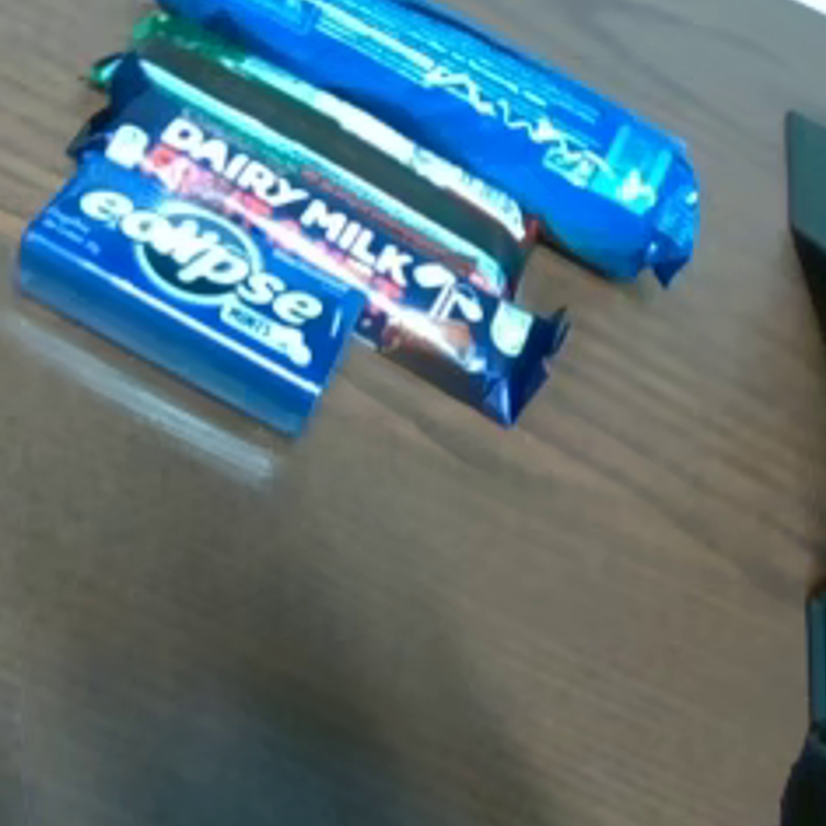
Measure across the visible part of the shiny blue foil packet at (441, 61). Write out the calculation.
Real size: about 3.8 cm
Endpoints: (400, 132), (466, 21)
Size in the image = sqrt((466 - 400)^2 + (132 - 21)^2) = 129 px
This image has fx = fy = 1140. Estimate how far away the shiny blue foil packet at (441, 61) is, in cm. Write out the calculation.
Depth = focal length * real size / size in the image = 1140 * 3.8 / 129 = 33.6 cm
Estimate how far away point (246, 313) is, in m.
0.266
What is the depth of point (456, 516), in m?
0.278
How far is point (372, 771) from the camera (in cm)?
23.0
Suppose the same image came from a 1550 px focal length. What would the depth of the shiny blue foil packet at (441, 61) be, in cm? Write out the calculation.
Depth = focal length * real size / size in the image = 1550 * 3.8 / 129 = 45.7 cm
